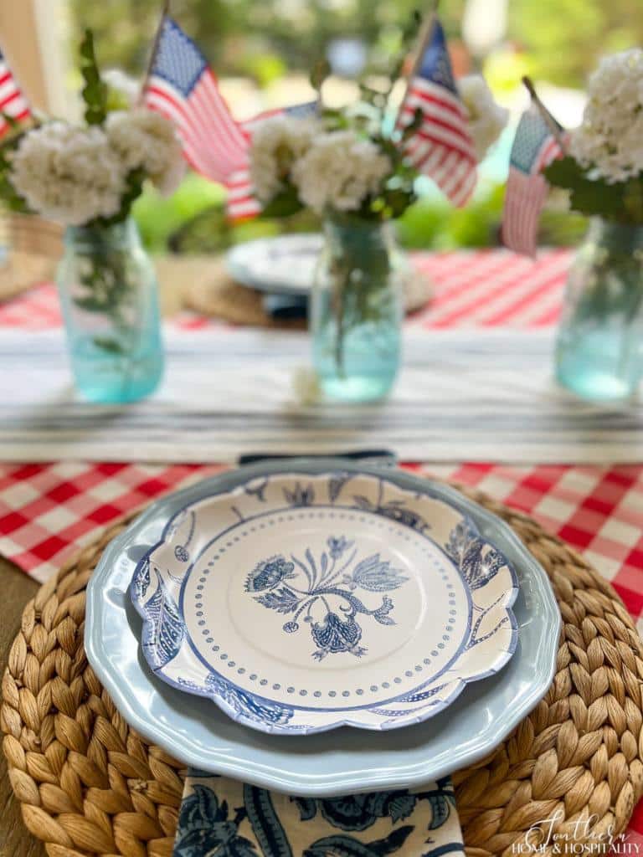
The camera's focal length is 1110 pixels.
A gripper closing on the blue mason jar at x=110, y=312 needs an opening of about 87 millimetres.
In real life, the white scalloped plate at x=326, y=604 is about 253 millimetres long.
Physically, the blue mason jar at x=110, y=312 is about 165 millimetres in length.
